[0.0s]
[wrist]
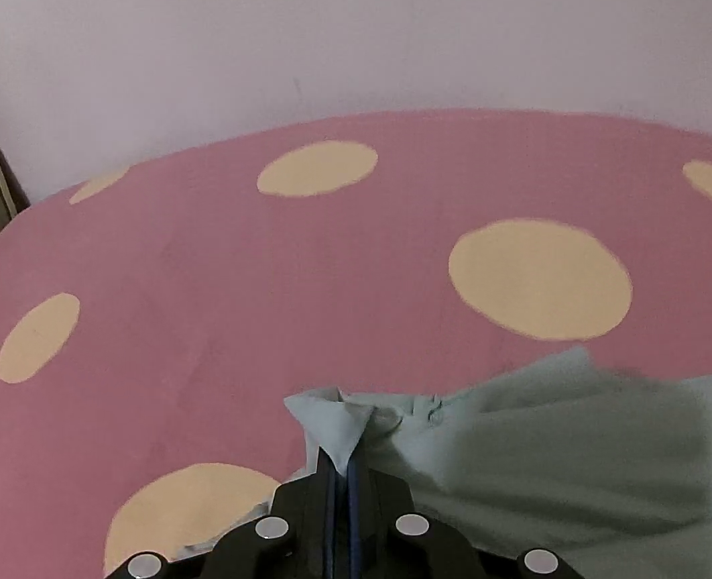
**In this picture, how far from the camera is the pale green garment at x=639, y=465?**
It's about 0.114 m away.

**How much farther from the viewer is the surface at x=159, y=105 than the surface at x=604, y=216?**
0.258 m farther.

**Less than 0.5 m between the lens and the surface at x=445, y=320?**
yes

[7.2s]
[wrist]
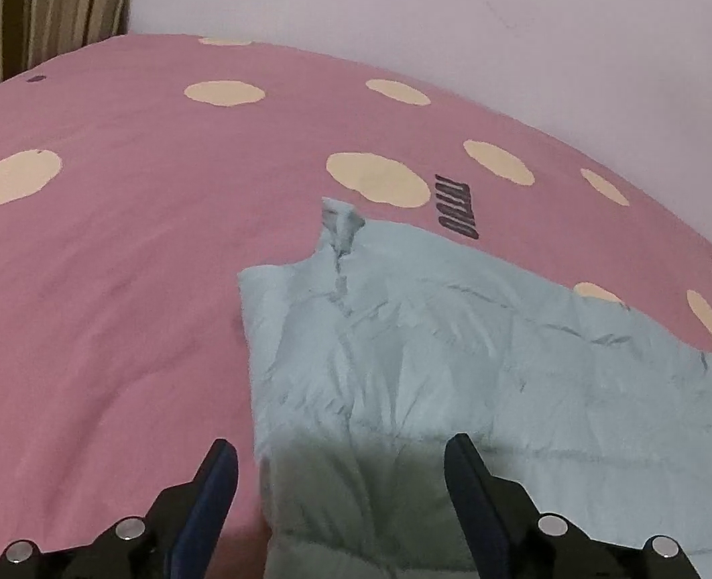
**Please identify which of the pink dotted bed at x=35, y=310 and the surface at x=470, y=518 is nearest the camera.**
The surface at x=470, y=518, it seems.

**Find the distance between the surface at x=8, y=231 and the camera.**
The camera is 0.247 m from the surface at x=8, y=231.

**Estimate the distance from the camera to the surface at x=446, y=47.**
Roughly 0.706 m from the viewpoint.

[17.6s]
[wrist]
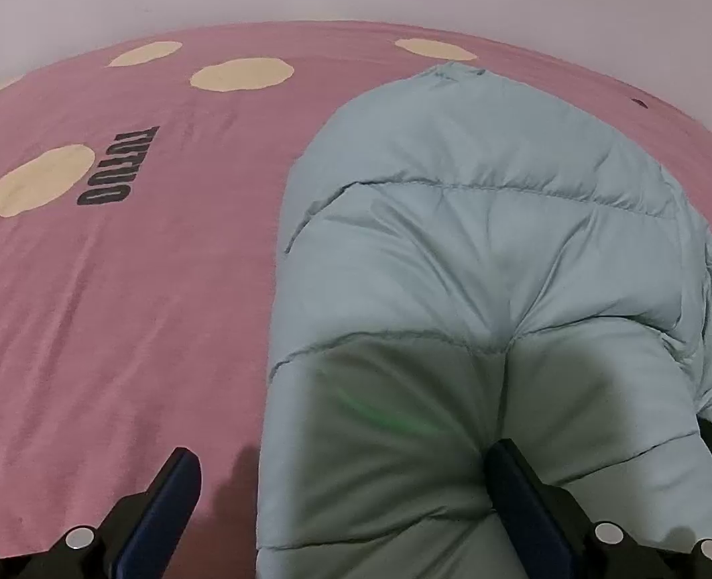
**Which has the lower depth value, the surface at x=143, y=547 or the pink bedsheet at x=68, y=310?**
The surface at x=143, y=547 is the nearer one.

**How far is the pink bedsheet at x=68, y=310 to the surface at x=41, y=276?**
0.042 m or so.

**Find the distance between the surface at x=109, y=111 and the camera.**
Estimated at 0.333 m.

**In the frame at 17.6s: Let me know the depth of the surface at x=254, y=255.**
I'd estimate 0.204 m.

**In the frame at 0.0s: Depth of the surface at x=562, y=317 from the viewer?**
That's 0.186 m.

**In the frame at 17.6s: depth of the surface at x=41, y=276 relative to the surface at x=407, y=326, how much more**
Around 0.080 m, I think.

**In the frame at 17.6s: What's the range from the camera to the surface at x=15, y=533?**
Maybe 0.098 m.

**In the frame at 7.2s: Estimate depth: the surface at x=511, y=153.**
Estimated at 0.582 m.

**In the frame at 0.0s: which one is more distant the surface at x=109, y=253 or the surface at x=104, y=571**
The surface at x=109, y=253 is further away.

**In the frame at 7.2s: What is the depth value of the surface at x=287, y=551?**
Approximately 0.113 m.

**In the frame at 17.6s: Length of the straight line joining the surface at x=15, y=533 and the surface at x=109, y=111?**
roughly 0.376 m

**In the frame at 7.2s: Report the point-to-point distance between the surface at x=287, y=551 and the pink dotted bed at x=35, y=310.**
The distance is about 0.216 m.

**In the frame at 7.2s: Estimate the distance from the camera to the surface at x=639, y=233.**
That's 0.556 m.

